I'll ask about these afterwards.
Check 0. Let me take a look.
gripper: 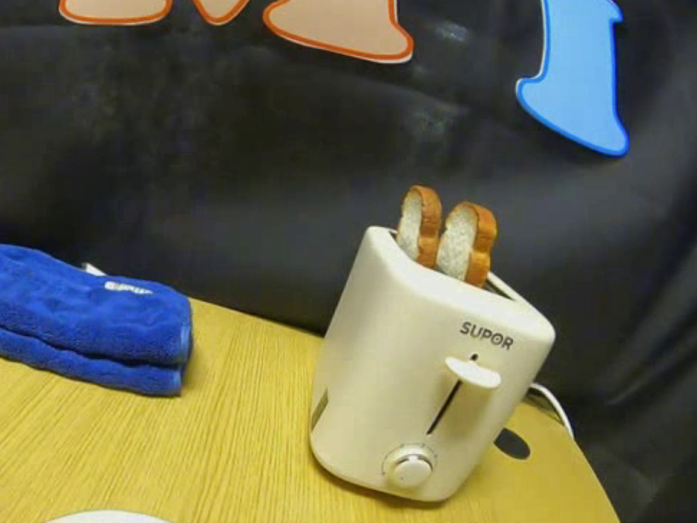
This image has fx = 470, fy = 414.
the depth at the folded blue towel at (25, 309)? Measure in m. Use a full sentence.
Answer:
Measured from the camera, the folded blue towel at (25, 309) is 0.304 meters away.
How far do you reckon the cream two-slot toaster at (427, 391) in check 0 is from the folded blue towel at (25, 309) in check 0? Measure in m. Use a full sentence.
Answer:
The cream two-slot toaster at (427, 391) in check 0 and the folded blue towel at (25, 309) in check 0 are 0.315 meters apart.
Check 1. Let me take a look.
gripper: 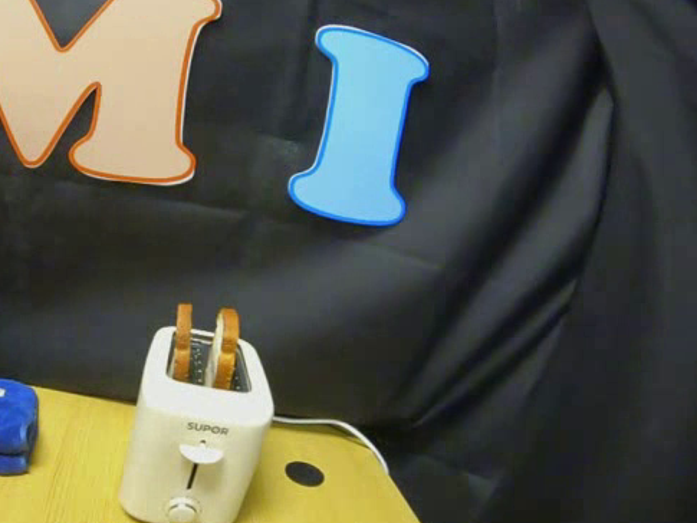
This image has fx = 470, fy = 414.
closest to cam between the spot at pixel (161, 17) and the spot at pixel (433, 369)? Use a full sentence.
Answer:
Of the spot at pixel (433, 369) and the spot at pixel (161, 17), the one nearer the lens is the spot at pixel (161, 17).
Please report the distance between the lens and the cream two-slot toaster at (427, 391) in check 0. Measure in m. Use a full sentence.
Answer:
The cream two-slot toaster at (427, 391) in check 0 appears at a camera distance of 0.271 meters.
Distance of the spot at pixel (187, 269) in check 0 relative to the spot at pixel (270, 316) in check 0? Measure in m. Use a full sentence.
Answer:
The actual distance between the spot at pixel (270, 316) in check 0 and the spot at pixel (187, 269) in check 0 is close to 0.118 meters.
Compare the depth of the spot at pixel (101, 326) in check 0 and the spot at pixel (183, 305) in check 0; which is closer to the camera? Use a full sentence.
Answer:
Of the spot at pixel (101, 326) in check 0 and the spot at pixel (183, 305) in check 0, the one in front from the camera's view is the spot at pixel (101, 326) in check 0.
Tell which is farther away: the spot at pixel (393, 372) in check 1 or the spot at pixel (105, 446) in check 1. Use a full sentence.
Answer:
Of the spot at pixel (393, 372) in check 1 and the spot at pixel (105, 446) in check 1, the one sitting further away is the spot at pixel (393, 372) in check 1.
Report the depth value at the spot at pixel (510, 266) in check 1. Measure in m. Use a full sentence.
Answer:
The camera is separated from the spot at pixel (510, 266) in check 1 by 0.689 meters.
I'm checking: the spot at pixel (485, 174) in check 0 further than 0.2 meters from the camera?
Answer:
yes
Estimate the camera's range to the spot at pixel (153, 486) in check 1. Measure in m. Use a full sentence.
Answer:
The distance from the camera to the spot at pixel (153, 486) in check 1 is 0.343 meters.
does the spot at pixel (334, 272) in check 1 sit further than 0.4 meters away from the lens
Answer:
yes
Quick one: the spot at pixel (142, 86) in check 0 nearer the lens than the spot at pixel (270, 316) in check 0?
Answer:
yes
